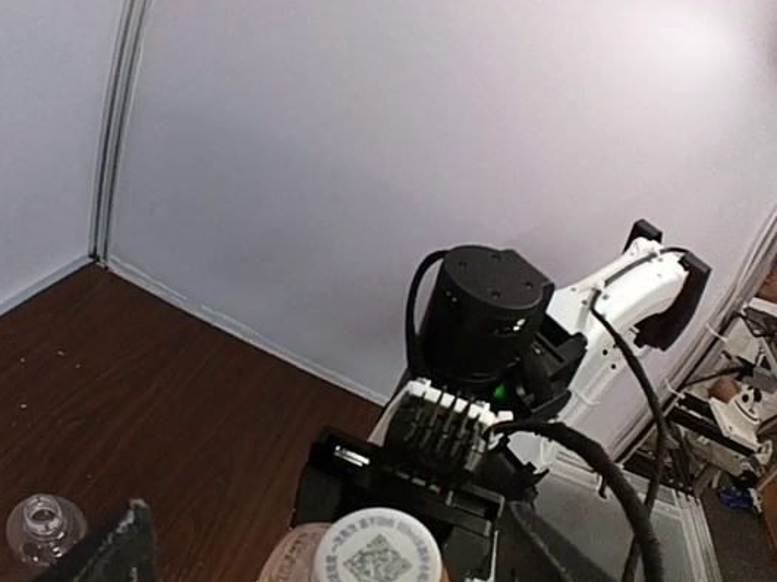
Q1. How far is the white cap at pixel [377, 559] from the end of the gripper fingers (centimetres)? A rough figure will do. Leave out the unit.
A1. 2

